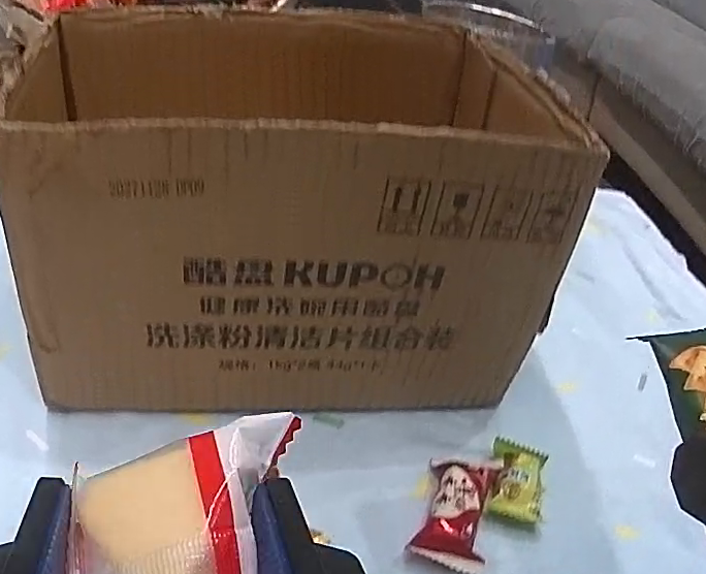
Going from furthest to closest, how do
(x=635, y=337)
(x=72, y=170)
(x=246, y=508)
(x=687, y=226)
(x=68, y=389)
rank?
(x=687, y=226)
(x=635, y=337)
(x=68, y=389)
(x=72, y=170)
(x=246, y=508)

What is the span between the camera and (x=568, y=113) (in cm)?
26.5

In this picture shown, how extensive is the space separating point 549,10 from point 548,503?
1.412 m

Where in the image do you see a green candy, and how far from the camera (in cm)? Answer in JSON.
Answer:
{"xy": [518, 497], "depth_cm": 27.6}

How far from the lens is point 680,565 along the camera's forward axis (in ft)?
0.887

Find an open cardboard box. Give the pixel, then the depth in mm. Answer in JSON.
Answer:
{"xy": [294, 254], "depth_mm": 235}

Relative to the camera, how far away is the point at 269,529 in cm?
9.7

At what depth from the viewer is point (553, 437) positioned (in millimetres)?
321

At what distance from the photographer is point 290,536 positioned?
0.314 ft

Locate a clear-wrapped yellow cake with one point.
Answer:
(170, 543)

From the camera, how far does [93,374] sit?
259mm

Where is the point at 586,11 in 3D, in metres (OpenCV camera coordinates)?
(0.571, -0.613, 1.293)

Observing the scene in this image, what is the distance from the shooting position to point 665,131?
1.088m

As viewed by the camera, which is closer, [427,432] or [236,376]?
[236,376]

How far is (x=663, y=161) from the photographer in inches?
44.84

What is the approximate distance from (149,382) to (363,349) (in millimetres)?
96

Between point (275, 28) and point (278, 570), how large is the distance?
29.1 cm

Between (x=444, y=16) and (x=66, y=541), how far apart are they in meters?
0.434

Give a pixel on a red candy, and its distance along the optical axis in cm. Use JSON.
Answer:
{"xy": [454, 512], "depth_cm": 25.6}

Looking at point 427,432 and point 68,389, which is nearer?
point 68,389

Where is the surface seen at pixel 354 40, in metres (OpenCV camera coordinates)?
(0.007, -0.133, 0.330)
